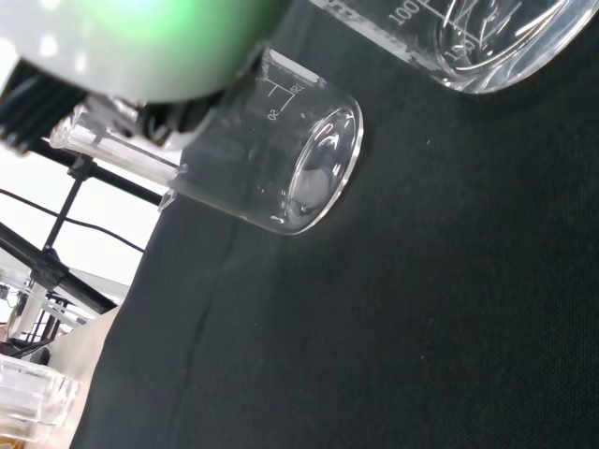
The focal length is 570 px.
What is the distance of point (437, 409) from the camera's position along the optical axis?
0.405 feet

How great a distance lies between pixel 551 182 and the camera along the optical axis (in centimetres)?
12.0

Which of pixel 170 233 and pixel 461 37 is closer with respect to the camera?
pixel 461 37

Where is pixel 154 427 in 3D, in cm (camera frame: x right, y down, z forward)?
(-7.4, 10.1, 29.0)

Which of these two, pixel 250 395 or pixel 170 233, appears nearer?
pixel 250 395

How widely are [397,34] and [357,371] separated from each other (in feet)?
0.287

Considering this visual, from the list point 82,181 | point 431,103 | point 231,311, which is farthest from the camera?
point 82,181

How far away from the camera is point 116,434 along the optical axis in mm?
348

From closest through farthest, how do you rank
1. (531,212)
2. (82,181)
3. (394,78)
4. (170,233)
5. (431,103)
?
(531,212) < (431,103) < (394,78) < (170,233) < (82,181)

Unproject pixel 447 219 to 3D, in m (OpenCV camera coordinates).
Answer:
(0.037, -0.002, 0.146)

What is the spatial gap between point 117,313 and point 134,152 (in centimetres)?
33.7

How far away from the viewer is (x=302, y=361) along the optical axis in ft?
0.601

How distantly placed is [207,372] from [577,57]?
193 mm

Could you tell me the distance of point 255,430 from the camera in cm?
19.4

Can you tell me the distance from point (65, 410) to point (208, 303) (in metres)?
0.339

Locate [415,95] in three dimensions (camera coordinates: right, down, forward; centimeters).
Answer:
(3.7, -4.2, 18.6)

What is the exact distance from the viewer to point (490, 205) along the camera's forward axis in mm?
134

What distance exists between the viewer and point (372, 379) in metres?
0.147

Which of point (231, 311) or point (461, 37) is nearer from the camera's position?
point (461, 37)

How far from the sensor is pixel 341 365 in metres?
0.163

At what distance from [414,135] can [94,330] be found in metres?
0.543

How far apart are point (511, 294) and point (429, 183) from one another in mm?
49

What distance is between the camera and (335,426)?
0.154 metres
